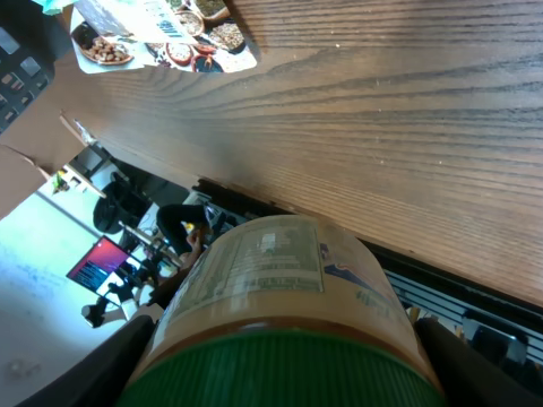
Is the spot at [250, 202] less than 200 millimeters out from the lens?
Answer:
no
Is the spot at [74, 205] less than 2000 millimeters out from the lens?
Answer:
no
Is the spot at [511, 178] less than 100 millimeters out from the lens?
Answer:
no
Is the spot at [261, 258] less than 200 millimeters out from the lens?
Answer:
yes
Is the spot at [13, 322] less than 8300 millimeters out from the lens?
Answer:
yes
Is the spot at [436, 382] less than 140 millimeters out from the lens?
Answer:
yes
